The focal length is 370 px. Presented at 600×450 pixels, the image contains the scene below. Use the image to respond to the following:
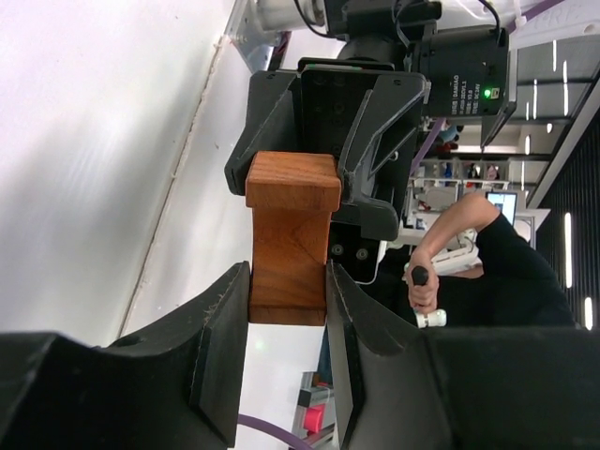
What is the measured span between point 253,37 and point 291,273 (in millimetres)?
408

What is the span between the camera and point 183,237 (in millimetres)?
376

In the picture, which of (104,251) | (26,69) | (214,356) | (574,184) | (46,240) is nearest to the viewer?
(214,356)

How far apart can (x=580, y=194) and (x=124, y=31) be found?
5.335 meters

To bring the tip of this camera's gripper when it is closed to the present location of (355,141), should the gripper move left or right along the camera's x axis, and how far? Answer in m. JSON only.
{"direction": "right", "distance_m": 0.026}

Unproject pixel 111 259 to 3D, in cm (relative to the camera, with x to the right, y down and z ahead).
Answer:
(-15.9, 2.8, 30.1)

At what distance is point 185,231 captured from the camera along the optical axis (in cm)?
37.9

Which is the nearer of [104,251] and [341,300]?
[341,300]

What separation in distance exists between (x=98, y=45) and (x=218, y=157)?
6.65 inches

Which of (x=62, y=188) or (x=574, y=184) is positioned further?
(x=574, y=184)

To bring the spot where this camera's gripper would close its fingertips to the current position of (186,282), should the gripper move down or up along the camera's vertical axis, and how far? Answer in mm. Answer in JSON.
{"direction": "down", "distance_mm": 42}

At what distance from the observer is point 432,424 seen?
38 mm

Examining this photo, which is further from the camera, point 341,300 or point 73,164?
point 73,164

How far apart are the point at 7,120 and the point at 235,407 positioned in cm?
22.9

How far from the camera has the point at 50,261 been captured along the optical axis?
25.4cm

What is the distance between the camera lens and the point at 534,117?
15.589 feet

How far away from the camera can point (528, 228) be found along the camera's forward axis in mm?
3038

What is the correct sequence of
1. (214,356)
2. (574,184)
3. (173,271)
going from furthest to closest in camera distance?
1. (574,184)
2. (173,271)
3. (214,356)

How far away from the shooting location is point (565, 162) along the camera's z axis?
15.473ft

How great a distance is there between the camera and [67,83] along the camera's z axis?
0.254 meters

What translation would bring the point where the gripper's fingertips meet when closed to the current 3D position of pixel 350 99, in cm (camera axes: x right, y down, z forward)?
(3.1, -8.4, 4.2)

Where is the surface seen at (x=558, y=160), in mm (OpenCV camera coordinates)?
(3348, -850, 4778)

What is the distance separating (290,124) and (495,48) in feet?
0.488

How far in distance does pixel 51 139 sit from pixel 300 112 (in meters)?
0.178

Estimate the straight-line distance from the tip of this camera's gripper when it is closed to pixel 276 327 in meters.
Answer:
0.492

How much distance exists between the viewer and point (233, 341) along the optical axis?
0.107 meters

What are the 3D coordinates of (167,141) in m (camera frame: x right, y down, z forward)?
(-0.130, -0.081, 0.350)
